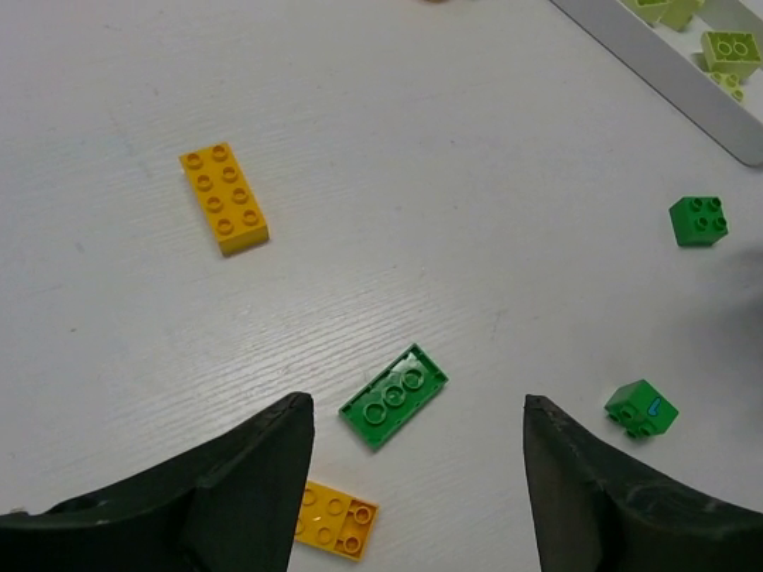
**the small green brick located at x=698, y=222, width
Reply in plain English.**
A gripper closing on the small green brick located at x=698, y=222 needs an opening of about 3.9 cm.

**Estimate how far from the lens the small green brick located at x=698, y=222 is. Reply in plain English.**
The camera is separated from the small green brick located at x=698, y=222 by 40.7 cm.

